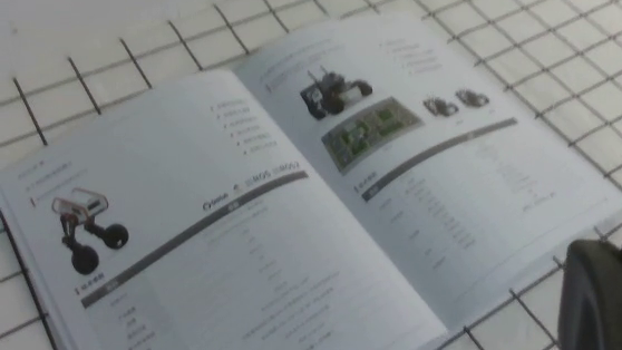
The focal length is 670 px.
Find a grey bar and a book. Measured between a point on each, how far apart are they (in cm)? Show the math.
Grey bar: pixel (283, 181), depth ≈ 51.5 cm
Book: pixel (310, 208), depth ≈ 50.2 cm
Offset in the image plane ≈ 2.9 cm
Depth offset = 51.5 − 50.2 = 1.3 cm
Total distance = √(offset in the image plane² + depth offset²) = √(2.9² + 1.3²) = 3.2 cm
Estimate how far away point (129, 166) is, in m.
0.52
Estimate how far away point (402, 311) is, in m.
0.46
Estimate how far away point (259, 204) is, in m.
0.50
